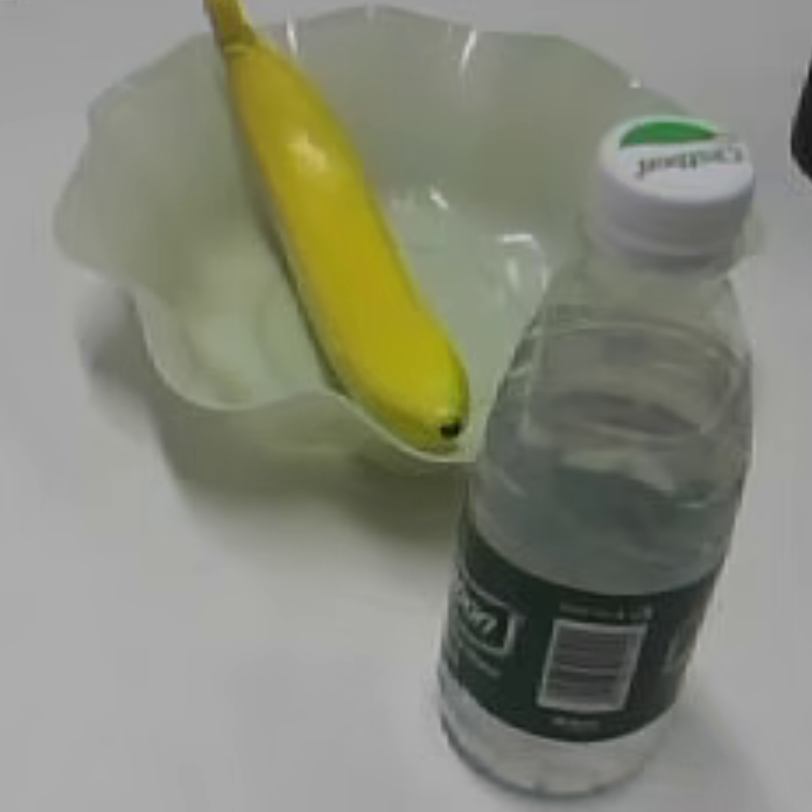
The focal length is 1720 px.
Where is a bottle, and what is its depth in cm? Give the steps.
Location: (607, 481)
Endpoints: (492, 420), (741, 494)
Size in the image = sqrt((741 - 492)**2 + (494 - 420)**2) = 260 px
True size ~ 5.5 cm
Depth = focal length * true size / size in the image = 1720 * 5.5 / 260 = 36.4 cm
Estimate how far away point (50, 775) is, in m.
0.428
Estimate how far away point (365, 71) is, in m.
0.581
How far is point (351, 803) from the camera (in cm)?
42.6
